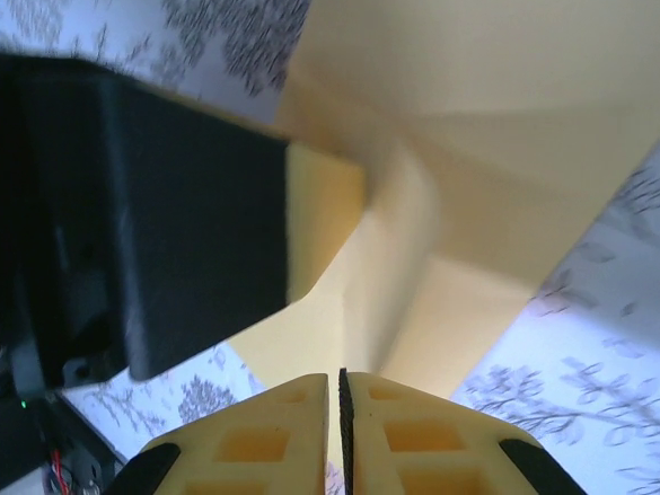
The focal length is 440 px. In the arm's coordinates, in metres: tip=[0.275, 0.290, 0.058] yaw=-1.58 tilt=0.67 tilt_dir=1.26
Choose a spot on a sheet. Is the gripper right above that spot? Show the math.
Sheet: pixel (498, 123)
Spot straight below the gripper: (430, 312)
Error right in the picture ≈ 0.016 m
Error up in the picture ≈ 0.054 m
Picture right, in the arm's axes = (cos(yaw), sin(yaw)) = (cos(-1.58), sin(-1.58)) = (-0.009, -1.000)
Picture up, in the arm's axes = (-sin(yaw), cos(yaw)) = (1.000, -0.009)
Move = error right × picture right + error up × picture up = 0.016 × (-0.009, -1.000) + 0.054 × (1.000, -0.009) = (0.054, -0.016) m
Target = tip + move = (0.275, 0.290) + (0.054, -0.016) = (0.329, 0.274) m
Distance to move = √(0.054² + (-0.016)²) = 0.056 m
Lined up (within 0.02 m)? 0.056 ≥ 0.02, so no
